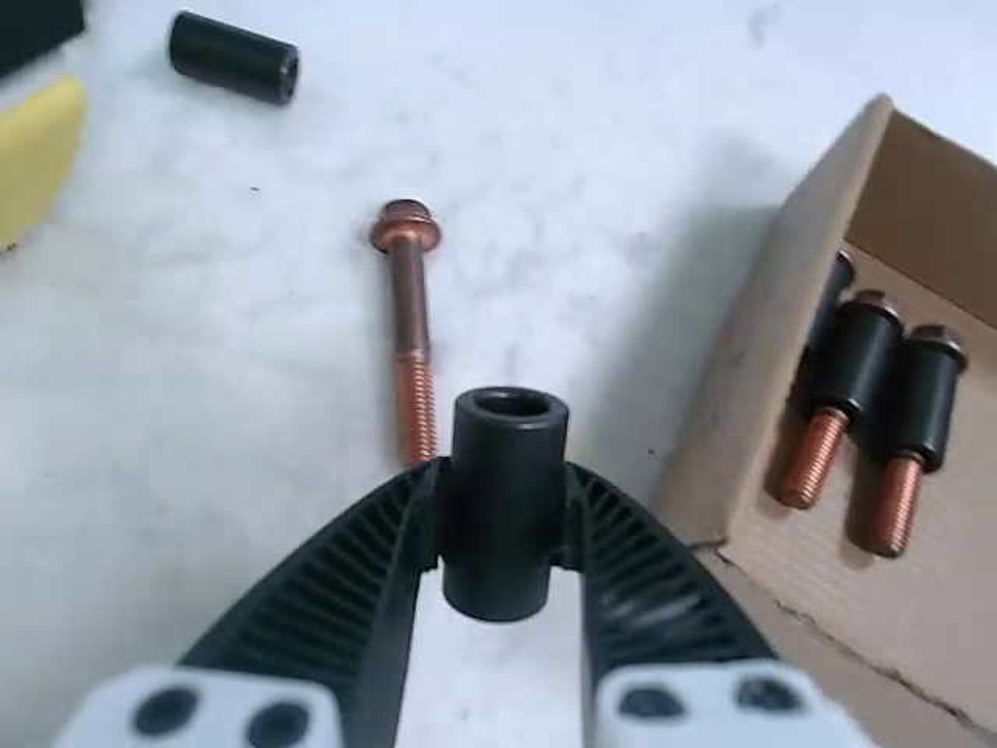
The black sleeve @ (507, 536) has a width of 2 cm.
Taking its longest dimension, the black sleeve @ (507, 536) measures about 4 cm.
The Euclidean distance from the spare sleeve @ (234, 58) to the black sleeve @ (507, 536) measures 16 cm.
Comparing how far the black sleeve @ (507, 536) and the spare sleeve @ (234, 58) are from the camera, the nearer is the black sleeve.
